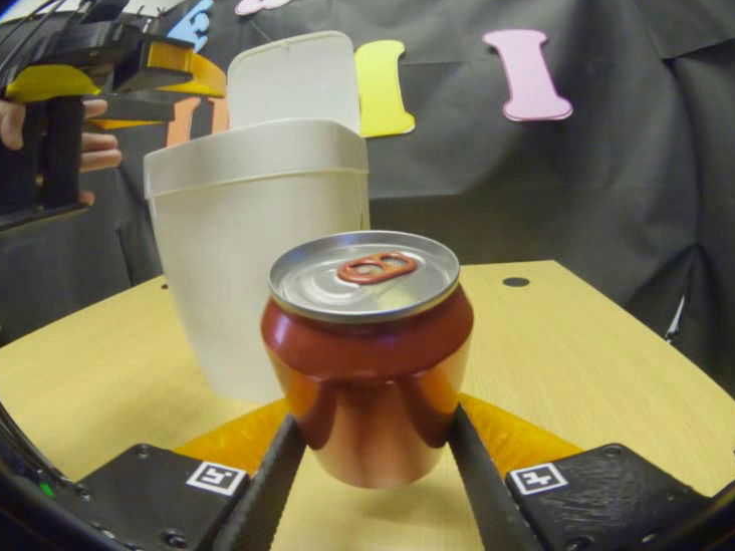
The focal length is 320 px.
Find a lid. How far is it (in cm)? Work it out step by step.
Location: (361, 277)
Opposite edges: (270, 277), (458, 277)
Size in pixels = 458 - 270 = 188 px
Real size ~ 5.4 cm
Distance from the camera = focal length * real size / size in pixels = 320 * 5.4 / 188 = 9.2 cm
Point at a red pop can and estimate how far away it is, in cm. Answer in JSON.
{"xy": [365, 317], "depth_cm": 7.4}
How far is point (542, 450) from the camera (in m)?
0.081
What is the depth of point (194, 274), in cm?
25.6
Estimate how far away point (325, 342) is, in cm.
7.7
